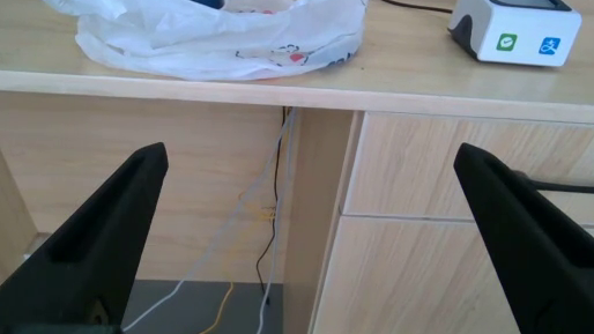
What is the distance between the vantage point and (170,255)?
1116 millimetres

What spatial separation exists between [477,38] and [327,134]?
0.196 meters

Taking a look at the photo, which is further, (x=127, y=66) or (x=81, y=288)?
(x=127, y=66)

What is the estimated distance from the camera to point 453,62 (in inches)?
15.24

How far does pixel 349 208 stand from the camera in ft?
1.385

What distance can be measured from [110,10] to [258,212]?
30.86 inches

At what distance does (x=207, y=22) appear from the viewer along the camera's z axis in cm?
23.3

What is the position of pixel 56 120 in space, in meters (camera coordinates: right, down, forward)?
(-0.554, -0.106, 0.830)

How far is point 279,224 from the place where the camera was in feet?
3.323

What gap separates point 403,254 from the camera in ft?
1.551

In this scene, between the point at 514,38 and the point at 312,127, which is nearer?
the point at 514,38

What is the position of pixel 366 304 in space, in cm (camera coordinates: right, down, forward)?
(9.4, 18.9, 51.6)

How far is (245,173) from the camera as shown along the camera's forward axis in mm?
927

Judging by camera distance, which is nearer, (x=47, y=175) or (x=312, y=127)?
(x=312, y=127)

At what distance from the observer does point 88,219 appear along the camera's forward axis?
8.9 cm

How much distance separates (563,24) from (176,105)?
27.05 inches

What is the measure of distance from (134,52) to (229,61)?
0.244 ft

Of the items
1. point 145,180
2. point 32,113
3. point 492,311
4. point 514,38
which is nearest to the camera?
point 145,180

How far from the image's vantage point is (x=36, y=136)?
85.5cm

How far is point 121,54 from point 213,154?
598 millimetres

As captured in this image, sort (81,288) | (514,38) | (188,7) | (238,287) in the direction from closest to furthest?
1. (81,288)
2. (188,7)
3. (514,38)
4. (238,287)

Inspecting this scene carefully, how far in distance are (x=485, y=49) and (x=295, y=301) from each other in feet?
1.909

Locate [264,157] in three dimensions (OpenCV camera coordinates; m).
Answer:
(-0.083, -0.021, 0.895)
